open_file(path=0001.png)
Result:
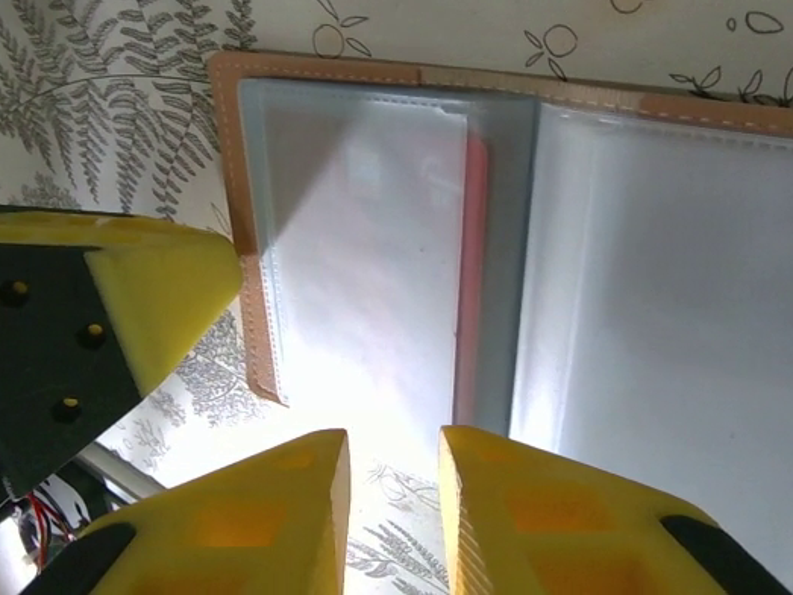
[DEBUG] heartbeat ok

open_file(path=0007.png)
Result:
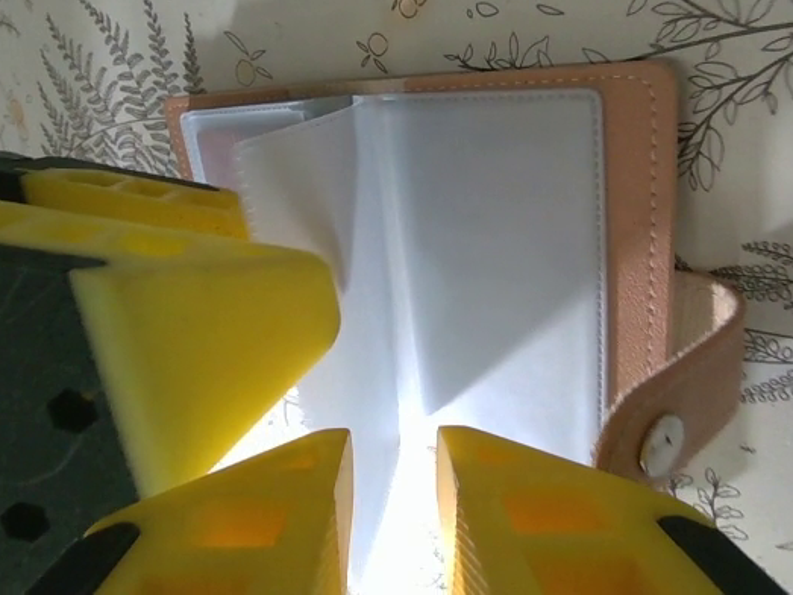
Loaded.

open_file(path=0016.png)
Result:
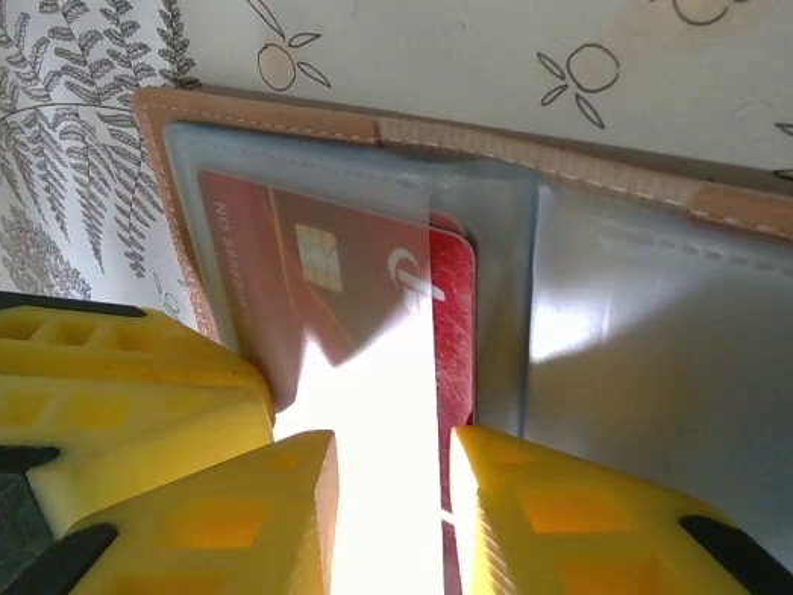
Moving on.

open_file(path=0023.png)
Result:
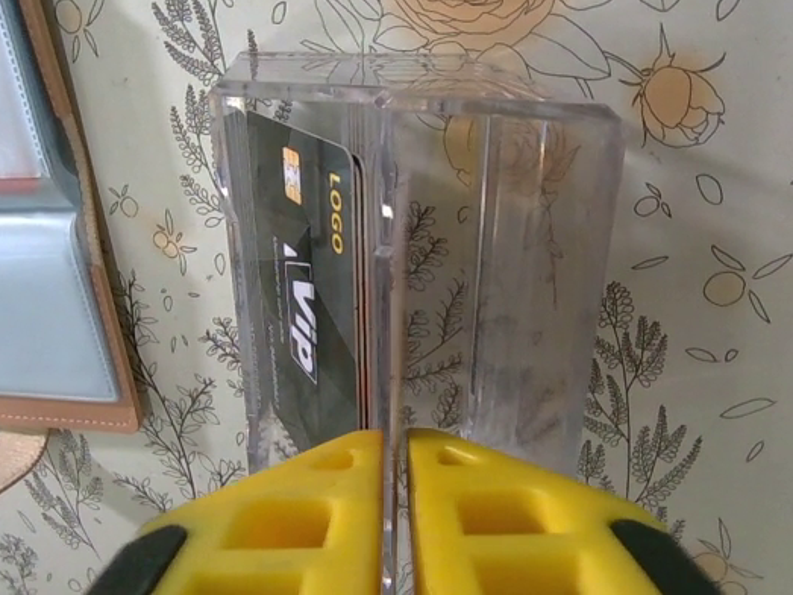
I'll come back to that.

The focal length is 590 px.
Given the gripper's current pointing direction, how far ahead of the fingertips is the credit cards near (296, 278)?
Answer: 4.3 cm.
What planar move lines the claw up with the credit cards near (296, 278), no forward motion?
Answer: 2.1 cm left and 0.8 cm up.
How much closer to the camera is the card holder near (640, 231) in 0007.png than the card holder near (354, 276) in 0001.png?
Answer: 2.6 cm.
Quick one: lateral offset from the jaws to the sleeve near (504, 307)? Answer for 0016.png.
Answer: 1.4 cm right.
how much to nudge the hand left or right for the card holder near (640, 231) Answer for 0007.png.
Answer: 4.7 cm right.
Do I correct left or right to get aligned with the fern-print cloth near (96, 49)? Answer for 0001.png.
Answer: Left.
